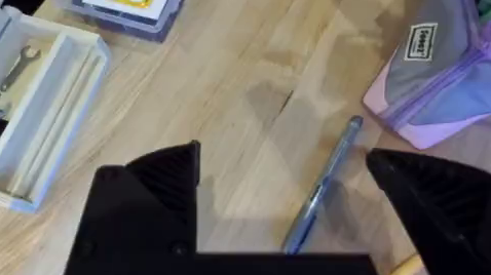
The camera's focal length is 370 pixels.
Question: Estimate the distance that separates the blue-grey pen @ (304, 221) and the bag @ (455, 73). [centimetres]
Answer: About 16 cm.

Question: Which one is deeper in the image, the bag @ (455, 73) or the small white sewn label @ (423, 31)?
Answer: The small white sewn label lies farther out.

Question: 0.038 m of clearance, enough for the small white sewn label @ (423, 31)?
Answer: Yes.

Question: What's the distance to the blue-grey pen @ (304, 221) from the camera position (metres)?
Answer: 0.32 m.

